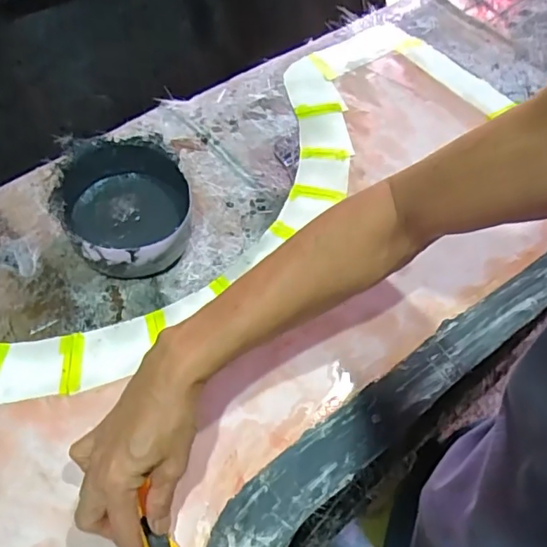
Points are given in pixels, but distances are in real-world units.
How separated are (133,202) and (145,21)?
0.778m

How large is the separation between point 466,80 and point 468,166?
447 mm

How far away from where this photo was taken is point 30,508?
413 millimetres

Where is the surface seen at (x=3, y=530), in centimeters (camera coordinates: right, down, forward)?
(-20.9, 19.9, 40.5)

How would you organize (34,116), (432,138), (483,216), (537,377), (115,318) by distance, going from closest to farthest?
(537,377) → (483,216) → (432,138) → (115,318) → (34,116)

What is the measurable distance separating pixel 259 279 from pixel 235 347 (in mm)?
56

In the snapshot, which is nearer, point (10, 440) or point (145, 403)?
point (145, 403)

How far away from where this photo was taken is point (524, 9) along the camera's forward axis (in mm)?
1072

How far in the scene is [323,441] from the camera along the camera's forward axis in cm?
45.7

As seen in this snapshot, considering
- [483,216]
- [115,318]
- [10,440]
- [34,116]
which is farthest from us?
[34,116]

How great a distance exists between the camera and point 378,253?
0.406m

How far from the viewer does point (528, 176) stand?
0.302 metres

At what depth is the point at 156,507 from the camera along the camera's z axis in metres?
0.382

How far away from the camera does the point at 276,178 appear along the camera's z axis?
827mm

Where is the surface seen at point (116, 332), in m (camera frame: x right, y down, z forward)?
(-0.152, 0.057, 0.504)

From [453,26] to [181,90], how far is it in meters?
0.808

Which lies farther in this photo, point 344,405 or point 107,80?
point 107,80

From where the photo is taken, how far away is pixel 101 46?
1.263 meters

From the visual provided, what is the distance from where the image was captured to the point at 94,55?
4.157ft

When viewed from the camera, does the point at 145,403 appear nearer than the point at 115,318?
Yes

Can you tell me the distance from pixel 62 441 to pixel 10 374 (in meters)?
0.084

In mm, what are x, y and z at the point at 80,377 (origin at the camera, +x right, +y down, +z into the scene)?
(-176, 95, 476)

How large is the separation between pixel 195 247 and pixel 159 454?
0.437 m
